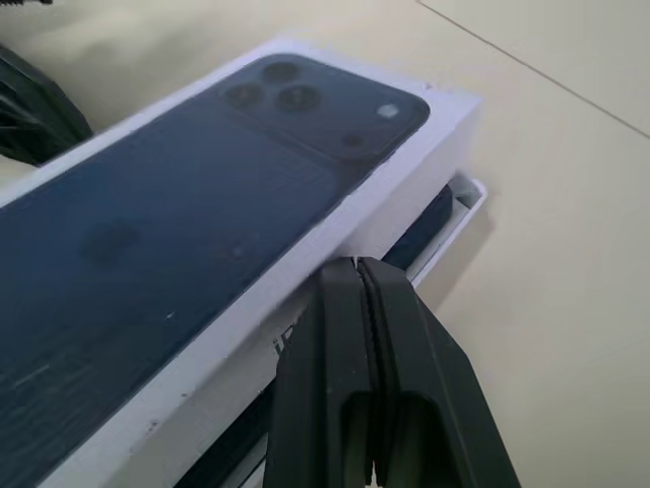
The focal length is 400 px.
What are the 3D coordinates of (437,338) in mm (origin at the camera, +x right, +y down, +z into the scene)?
(20, 16, 67)

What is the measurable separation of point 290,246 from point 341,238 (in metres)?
0.01

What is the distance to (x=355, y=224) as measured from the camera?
0.10 m

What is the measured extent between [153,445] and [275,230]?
0.05 metres

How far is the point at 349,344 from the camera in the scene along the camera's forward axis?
0.06 m

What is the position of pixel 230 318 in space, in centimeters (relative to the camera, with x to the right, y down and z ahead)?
(-1.9, 1.6, 8.4)

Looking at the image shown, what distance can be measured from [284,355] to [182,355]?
2.6cm

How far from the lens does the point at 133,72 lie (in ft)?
0.72

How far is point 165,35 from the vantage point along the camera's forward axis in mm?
241

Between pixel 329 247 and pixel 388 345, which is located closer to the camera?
pixel 388 345

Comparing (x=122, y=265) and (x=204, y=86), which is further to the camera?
(x=204, y=86)

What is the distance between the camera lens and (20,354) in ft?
0.27

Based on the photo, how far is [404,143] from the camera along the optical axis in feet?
0.38

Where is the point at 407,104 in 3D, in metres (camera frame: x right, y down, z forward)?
(0.028, -0.044, 0.125)

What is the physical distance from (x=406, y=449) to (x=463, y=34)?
0.858 ft

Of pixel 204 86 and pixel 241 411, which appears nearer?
pixel 241 411

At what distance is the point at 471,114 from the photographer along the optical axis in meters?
0.12

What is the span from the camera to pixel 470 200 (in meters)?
0.16

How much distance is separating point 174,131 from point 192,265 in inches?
2.10

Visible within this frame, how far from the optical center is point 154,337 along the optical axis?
82 mm

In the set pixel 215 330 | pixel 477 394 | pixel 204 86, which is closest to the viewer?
pixel 477 394

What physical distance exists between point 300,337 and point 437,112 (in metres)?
0.09

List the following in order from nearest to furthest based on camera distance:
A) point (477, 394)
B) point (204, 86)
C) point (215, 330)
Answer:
point (477, 394) < point (215, 330) < point (204, 86)
